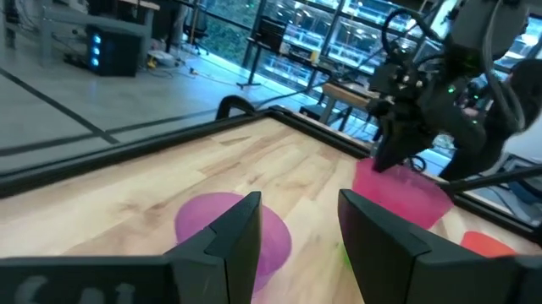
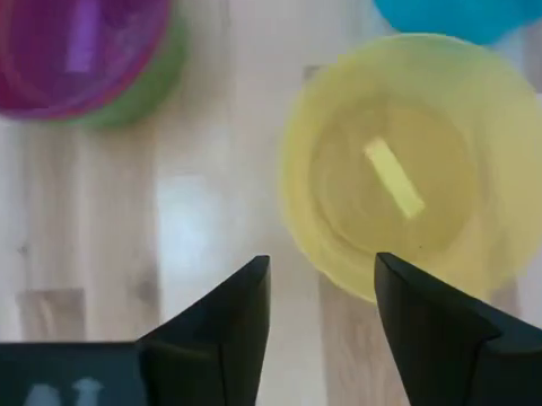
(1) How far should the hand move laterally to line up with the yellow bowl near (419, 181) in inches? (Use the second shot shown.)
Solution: right: 2.4
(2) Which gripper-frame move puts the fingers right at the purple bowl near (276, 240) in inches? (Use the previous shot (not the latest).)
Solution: left: 0.3, down: 5.5, forward: 6.3
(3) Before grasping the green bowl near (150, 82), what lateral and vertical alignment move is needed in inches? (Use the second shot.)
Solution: left: 3.2, up: 2.0
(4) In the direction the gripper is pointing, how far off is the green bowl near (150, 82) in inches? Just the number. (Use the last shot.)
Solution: 4.1
